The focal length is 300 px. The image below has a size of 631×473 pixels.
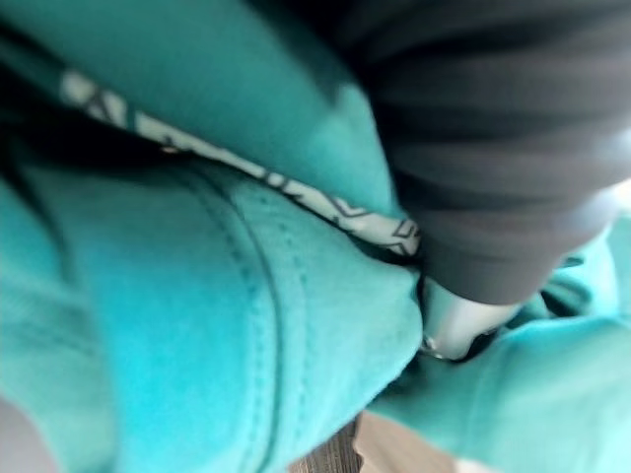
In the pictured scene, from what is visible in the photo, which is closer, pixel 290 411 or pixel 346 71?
pixel 346 71

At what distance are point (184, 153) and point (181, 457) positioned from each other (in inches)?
2.64

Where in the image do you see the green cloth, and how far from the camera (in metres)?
(198,297), 0.063 metres

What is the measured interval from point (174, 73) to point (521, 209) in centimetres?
8.7

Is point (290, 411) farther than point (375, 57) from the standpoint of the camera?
Yes

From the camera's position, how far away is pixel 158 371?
2.03 inches

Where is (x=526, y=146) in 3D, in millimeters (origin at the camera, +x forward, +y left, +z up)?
(63, -43, 21)

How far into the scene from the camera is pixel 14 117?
64mm

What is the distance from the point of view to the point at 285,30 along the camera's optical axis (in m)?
0.05

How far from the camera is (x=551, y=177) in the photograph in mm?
66

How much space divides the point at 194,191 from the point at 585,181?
0.280ft

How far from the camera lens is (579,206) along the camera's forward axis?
0.08m

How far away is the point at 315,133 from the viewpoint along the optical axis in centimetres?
6.6

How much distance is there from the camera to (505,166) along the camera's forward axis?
6.6 centimetres

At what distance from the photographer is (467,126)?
0.06 metres

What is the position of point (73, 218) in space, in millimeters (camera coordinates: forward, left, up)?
(46, 39, 4)
